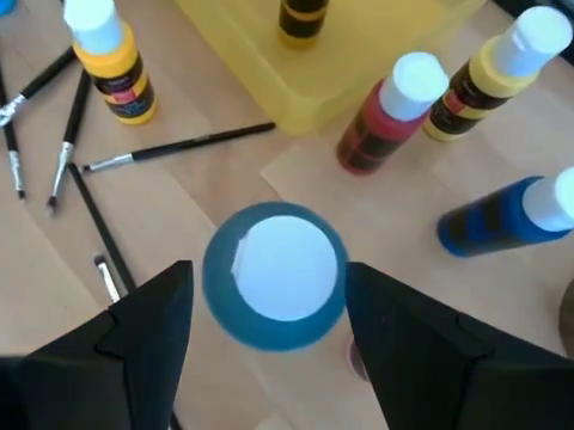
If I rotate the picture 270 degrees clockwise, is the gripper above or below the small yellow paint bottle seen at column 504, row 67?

below

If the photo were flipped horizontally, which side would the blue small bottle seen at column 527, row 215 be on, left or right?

left

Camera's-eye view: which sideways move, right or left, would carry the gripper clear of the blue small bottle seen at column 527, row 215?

left

